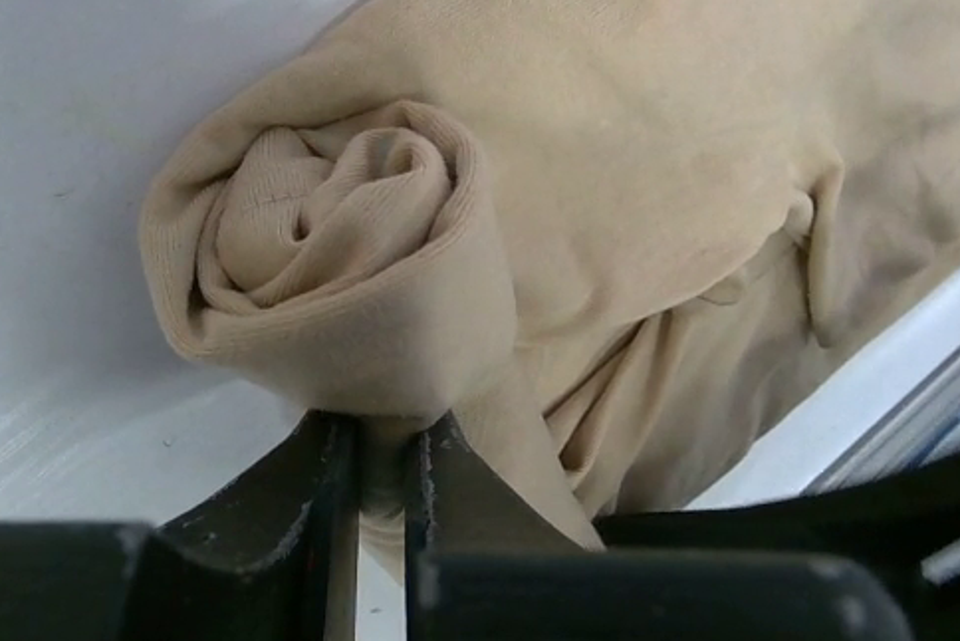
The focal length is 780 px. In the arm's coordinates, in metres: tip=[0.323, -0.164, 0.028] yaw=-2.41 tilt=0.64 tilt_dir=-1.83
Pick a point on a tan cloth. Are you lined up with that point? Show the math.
Tan cloth: pixel (592, 193)
Going straight down, the gripper lands at: (352, 350)
Offset right in the image ≈ 0.056 m
Offset up in the image ≈ 0.026 m
Image right, in the arm's axes = (cos(yaw), sin(yaw)) = (cos(-2.41), sin(-2.41)) = (-0.744, -0.668)
Image up, in the arm's axes = (-sin(yaw), cos(yaw)) = (0.668, -0.744)
Move = offset right * image right + offset up * image up = 0.056 * (-0.744, -0.668) + 0.026 * (0.668, -0.744) = (-0.024, -0.057) m
Target = tip + move = (0.323, -0.164) + (-0.024, -0.057) = (0.299, -0.221) m
Length of the move = sqrt((-0.024)^2 + (-0.057)^2) = 0.062 m
Lined up (within 0.02 m)? 0.062 >= 0.02, so no
